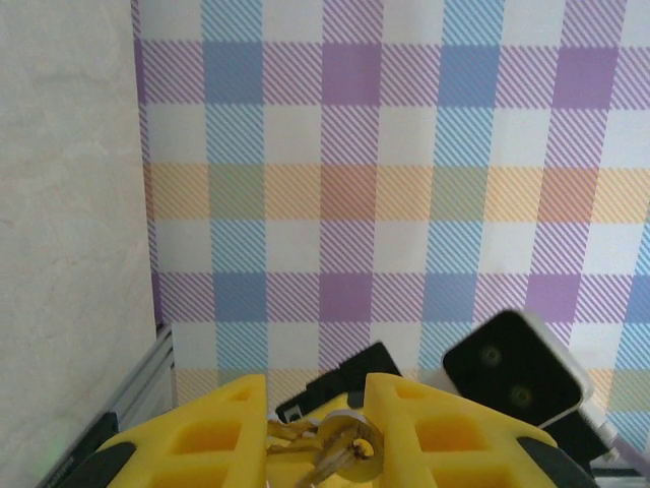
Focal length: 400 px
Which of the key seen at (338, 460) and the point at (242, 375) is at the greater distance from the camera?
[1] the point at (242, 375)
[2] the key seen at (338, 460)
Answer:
1
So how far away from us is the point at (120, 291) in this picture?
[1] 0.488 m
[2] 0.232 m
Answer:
1
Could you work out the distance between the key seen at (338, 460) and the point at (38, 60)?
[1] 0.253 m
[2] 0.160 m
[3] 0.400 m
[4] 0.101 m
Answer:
3
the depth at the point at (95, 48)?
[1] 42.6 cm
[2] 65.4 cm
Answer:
1
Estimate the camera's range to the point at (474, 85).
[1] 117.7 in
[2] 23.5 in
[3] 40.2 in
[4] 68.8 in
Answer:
2
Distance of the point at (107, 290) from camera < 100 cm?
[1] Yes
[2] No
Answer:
1
